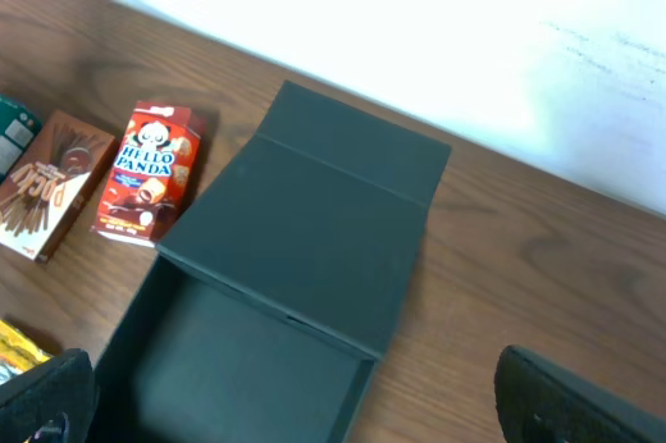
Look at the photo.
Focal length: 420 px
**Question:** I want a half-size crop that excludes the part of the yellow snack bag located at (3,354). Which half do I discard, left or right?
**Answer:** left

**Question:** If we cropped this photo down to only its right half, would the brown stick-biscuit box located at (28,215) still be in it?
**Answer:** no

